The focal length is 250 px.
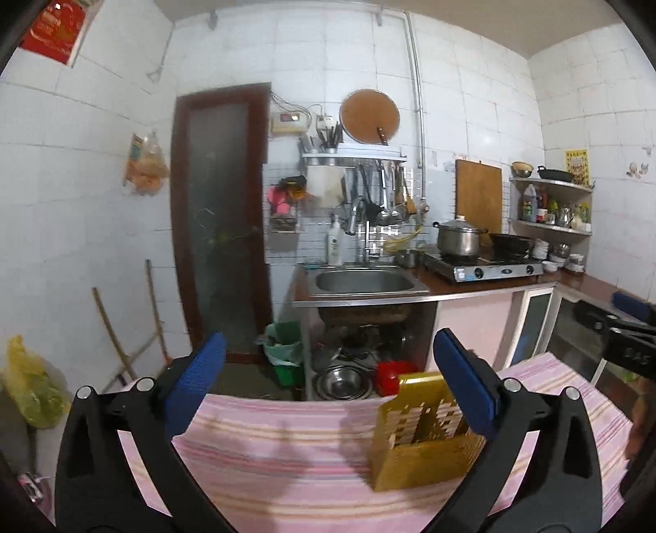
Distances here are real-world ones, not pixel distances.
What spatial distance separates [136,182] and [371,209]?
144.0 cm

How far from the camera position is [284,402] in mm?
432

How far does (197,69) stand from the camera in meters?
1.162

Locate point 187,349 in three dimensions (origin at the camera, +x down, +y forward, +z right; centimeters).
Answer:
(66.0, 159.9, -105.2)

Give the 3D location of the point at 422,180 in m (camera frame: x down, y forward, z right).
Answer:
(-0.494, 1.418, 0.577)

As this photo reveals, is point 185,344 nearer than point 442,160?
No

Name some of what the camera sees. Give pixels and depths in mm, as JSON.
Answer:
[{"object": "green bin", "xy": [285, 349], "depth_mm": 1203}, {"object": "gas stove", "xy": [484, 269], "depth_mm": 1067}, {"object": "golden slotted utensil holder", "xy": [422, 447], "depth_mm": 205}, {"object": "pink striped cloth", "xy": [287, 451], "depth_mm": 309}, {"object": "steel sink", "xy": [365, 283], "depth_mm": 1178}, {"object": "pot", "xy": [457, 238], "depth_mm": 1139}]

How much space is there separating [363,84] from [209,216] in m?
1.261

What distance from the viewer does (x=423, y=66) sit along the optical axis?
49.92 inches

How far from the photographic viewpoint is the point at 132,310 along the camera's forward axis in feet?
3.982

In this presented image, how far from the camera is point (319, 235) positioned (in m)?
1.469

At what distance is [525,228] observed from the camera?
152.0 centimetres

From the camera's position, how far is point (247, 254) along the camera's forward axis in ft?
4.879

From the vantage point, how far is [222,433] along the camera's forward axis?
32.5 centimetres

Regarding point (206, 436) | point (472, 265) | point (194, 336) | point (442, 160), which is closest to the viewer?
point (206, 436)

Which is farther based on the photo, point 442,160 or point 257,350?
point 257,350

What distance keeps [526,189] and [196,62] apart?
2505 mm

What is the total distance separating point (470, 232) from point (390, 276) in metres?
0.477
